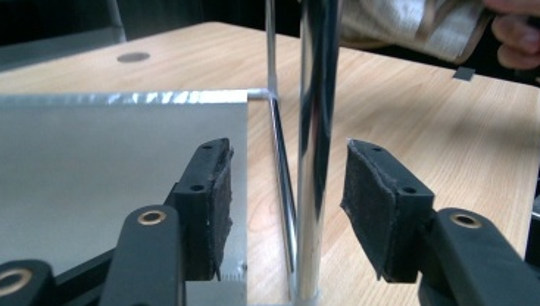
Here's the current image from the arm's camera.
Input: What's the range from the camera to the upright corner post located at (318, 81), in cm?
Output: 7.2 cm
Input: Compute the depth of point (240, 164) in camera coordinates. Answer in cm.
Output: 26.7 cm
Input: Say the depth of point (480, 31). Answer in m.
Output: 0.252 m
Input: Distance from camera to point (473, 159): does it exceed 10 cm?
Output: Yep
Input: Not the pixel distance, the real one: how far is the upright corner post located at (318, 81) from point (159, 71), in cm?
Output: 41.8 cm
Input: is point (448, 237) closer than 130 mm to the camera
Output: Yep
